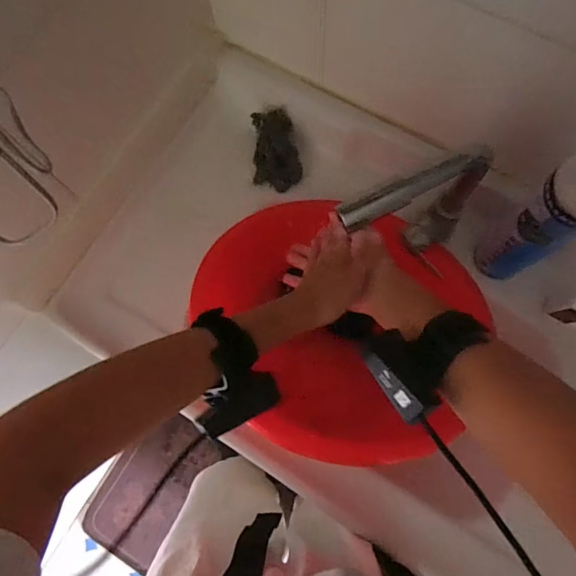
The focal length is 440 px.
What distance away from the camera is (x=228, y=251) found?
0.539 meters

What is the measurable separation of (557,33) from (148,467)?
1.279 meters

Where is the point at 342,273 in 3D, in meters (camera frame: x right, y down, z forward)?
(0.049, -0.013, 0.398)

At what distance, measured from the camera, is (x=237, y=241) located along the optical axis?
54.5cm

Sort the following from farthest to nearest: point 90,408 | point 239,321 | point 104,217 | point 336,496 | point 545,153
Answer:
point 104,217 > point 336,496 > point 545,153 > point 239,321 > point 90,408

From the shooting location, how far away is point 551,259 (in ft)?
1.911

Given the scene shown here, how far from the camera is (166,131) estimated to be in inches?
25.14

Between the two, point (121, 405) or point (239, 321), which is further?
point (239, 321)

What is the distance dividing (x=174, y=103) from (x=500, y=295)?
20.99 inches

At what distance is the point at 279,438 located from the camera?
21.63 inches

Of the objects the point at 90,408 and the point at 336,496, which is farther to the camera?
the point at 336,496

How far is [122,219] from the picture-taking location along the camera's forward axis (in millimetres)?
624

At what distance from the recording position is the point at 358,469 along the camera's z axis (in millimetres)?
542

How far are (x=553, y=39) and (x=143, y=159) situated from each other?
1.662ft

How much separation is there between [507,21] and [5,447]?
0.571 meters

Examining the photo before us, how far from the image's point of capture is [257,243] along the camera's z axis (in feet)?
1.798

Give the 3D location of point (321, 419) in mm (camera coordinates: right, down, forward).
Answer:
(41, 162, 548)

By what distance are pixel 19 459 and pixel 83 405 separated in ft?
0.144

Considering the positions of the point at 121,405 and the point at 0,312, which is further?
the point at 0,312

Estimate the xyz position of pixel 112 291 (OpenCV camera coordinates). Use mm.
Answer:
(-254, 4, 640)

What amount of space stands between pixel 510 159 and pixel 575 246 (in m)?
0.151

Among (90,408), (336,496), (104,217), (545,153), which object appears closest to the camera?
(90,408)

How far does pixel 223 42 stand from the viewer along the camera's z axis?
0.642 meters
